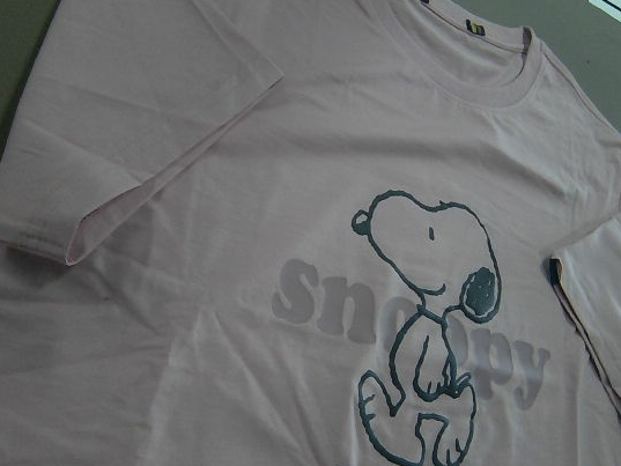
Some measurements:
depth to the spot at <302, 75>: 13 in
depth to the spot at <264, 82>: 13 in
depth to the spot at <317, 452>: 11 in
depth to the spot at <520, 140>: 17 in
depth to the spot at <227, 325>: 11 in
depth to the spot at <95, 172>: 10 in
